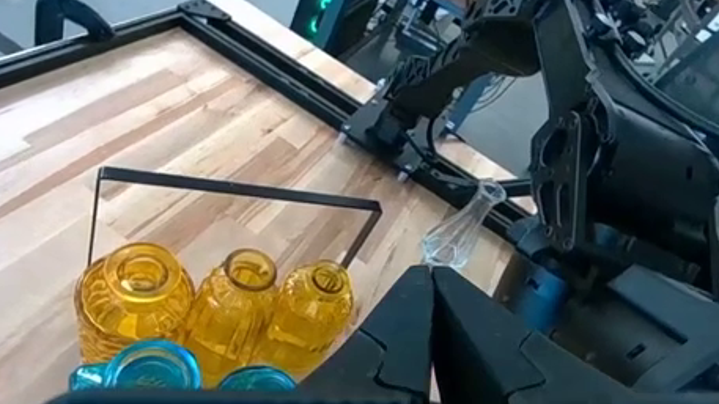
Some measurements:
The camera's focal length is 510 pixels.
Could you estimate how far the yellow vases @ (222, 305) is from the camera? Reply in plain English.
From the lens, the yellow vases @ (222, 305) is about 34.7cm away.
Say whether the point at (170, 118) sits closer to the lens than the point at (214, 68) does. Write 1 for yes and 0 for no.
1
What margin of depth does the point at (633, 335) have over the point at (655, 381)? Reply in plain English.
The camera's distance to the point at (633, 335) is greater than its distance to the point at (655, 381) by 2.2cm.
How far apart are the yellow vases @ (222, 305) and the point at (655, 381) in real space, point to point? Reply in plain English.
From the yellow vases @ (222, 305) to the point at (655, 381) it is 27.0cm.
